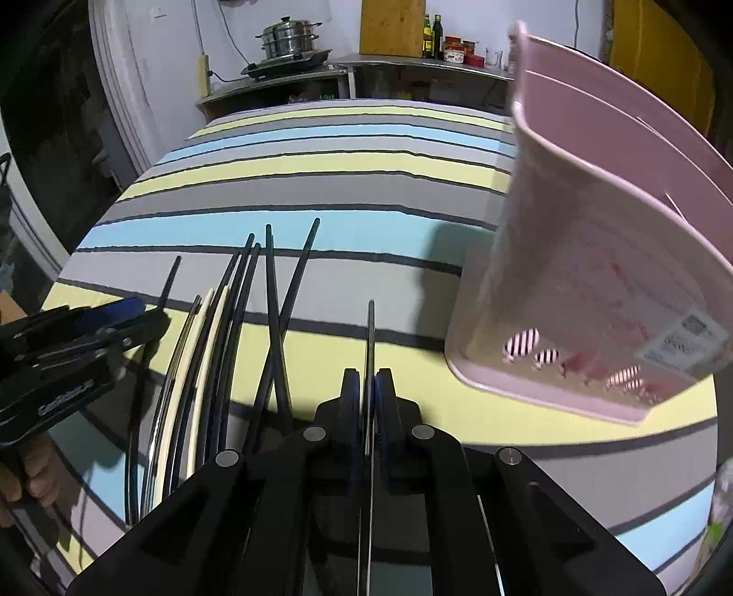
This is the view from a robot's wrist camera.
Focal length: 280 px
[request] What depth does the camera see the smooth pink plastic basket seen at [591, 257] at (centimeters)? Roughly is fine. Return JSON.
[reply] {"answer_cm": 5}
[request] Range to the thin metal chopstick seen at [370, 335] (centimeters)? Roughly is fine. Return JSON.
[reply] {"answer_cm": 14}
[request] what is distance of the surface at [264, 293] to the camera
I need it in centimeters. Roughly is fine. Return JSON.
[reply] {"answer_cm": 16}
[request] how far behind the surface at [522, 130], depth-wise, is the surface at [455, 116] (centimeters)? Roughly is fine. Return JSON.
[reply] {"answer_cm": 30}
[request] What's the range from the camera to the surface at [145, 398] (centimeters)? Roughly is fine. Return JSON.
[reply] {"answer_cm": 12}
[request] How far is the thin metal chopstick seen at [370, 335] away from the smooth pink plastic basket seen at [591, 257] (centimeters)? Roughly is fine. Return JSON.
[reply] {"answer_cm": 10}
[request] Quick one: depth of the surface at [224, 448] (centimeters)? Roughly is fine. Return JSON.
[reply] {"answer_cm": 11}
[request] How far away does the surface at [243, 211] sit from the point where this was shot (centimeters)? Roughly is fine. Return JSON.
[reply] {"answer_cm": 21}
